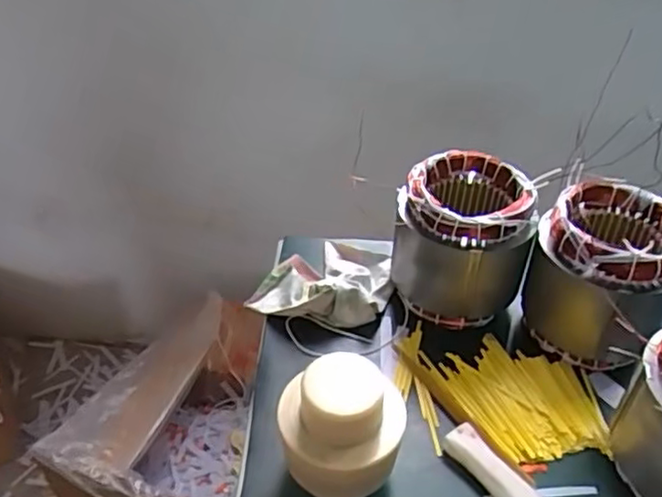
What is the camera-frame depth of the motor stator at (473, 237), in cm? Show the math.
Edge pixels: (462, 150), (462, 327)
Real size parallel to the image plane ~ 21.3 cm
Apparent size = 327 - 150 = 177 px
Focal length ~ 650 px
Depth = focal length * real size / apparent size = 650 * 21.3 / 177 = 78.2 cm
